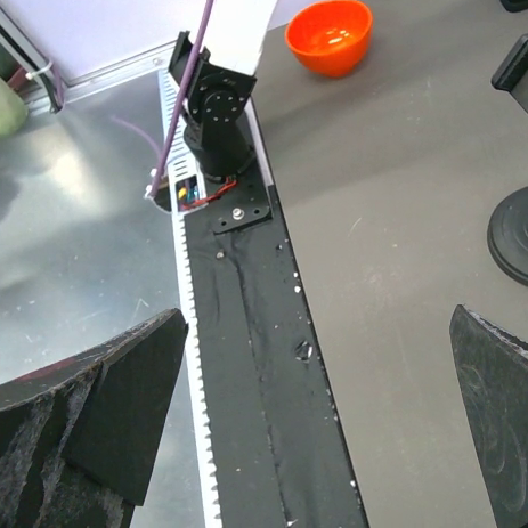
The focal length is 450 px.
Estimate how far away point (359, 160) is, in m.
0.520
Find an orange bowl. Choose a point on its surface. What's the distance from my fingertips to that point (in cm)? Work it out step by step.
Where the fingertips would meet: at (318, 318), depth: about 14.9 cm
Orange bowl: at (327, 34), depth: about 59.9 cm
Forward = object depth - fingertip depth = 59.9 - 14.9 = 45.0 cm
Right of the fingertips: about 0.2 cm
Down from the fingertips: about -32.1 cm
Total distance = sqrt(forward^2 + right^2 + down^2) = sqrt(45.0^2 + 0.2^2 + (-32.1)^2) = 55.3 cm
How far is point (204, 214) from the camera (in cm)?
52.4
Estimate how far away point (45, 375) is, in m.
0.090
